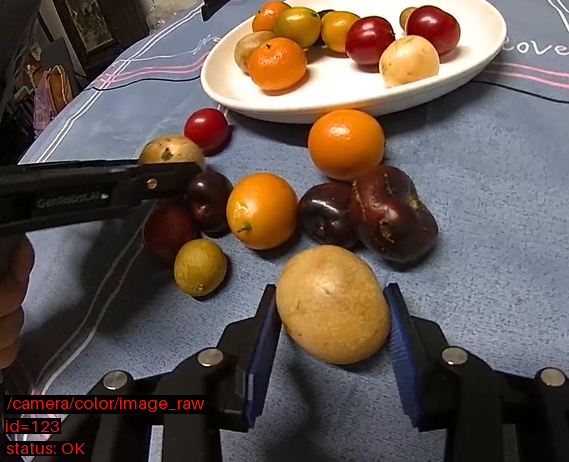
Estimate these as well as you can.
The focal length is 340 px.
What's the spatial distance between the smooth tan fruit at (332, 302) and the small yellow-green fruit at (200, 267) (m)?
0.075
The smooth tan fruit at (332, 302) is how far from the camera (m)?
0.094
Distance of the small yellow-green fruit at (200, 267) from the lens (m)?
0.148
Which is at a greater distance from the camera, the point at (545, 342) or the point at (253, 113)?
point at (253, 113)
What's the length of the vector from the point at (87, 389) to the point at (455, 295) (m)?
0.190
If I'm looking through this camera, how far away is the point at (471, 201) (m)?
0.140
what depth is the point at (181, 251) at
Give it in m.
0.155
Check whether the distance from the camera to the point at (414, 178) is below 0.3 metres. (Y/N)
Y
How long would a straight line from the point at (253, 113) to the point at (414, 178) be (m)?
0.102
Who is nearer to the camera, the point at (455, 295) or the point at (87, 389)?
point at (455, 295)
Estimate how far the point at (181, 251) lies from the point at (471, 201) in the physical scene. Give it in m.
0.140
